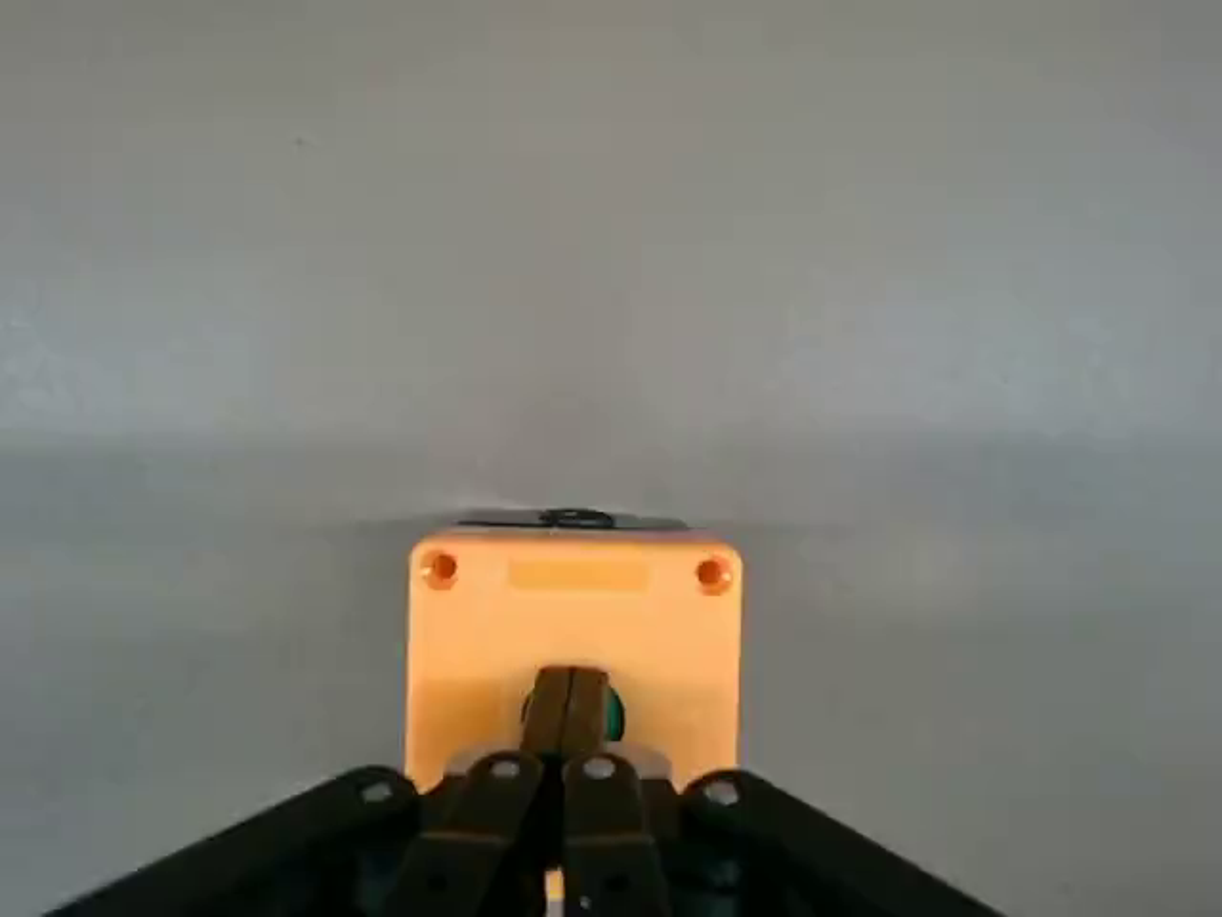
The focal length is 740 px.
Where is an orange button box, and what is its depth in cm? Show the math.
Location: (573, 612)
Edge pixels: (407, 648), (739, 648)
Apparent size = 739 - 407 = 332 px
True size ≈ 7.6 cm
Depth = focal length * true size / apparent size = 740 * 7.6 / 332 = 16.9 cm
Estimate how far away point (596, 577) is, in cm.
17.1
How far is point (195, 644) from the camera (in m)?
0.22
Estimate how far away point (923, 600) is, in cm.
23.6
